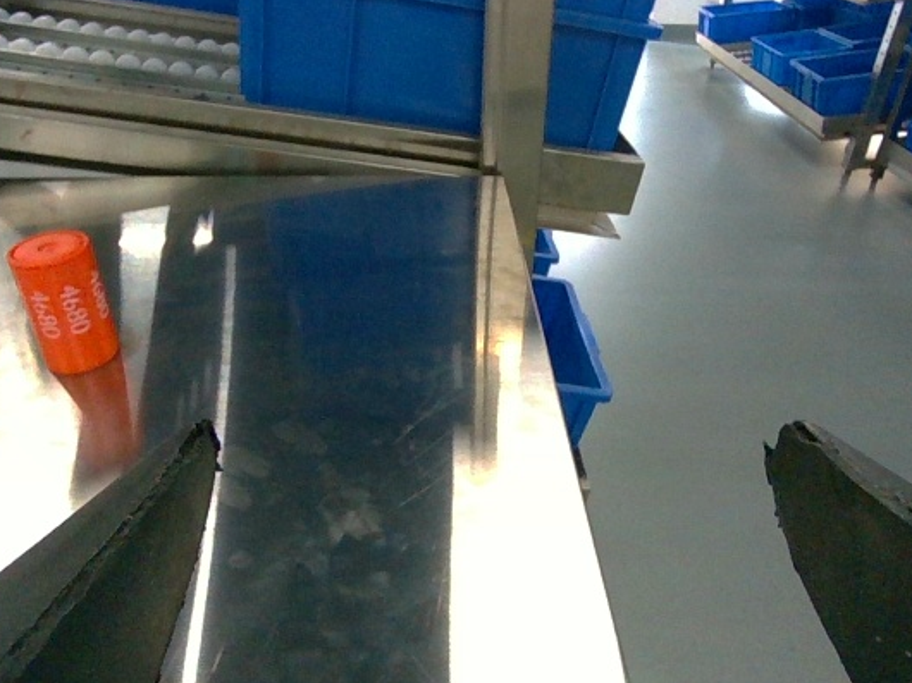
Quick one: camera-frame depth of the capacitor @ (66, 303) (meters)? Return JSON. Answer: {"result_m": 0.421}
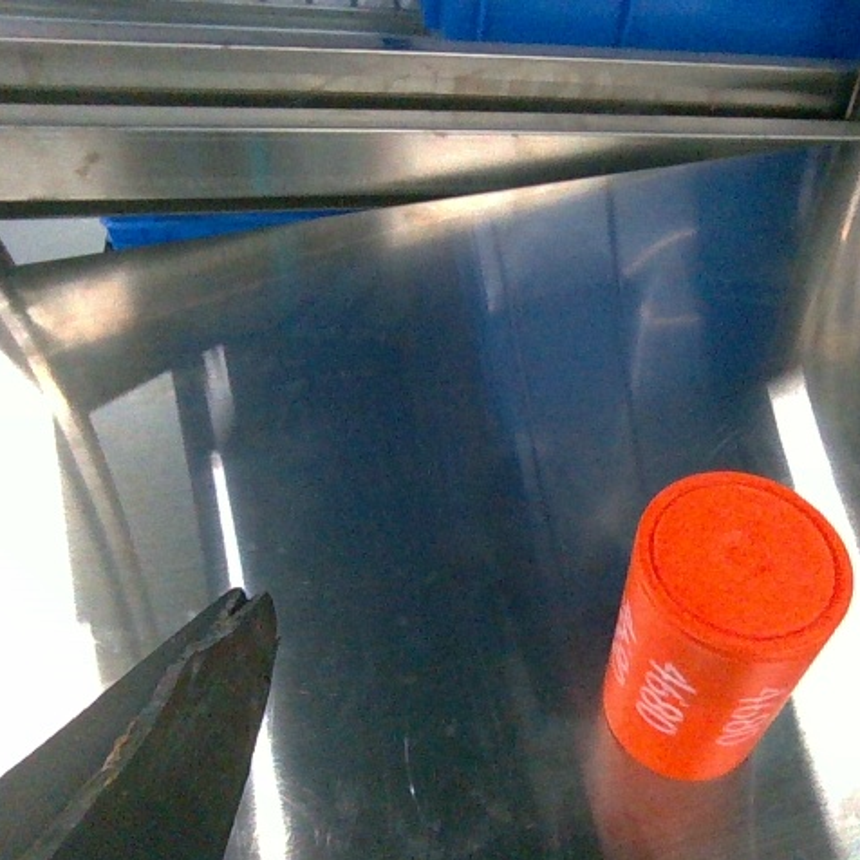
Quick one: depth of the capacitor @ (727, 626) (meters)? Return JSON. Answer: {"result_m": 0.151}
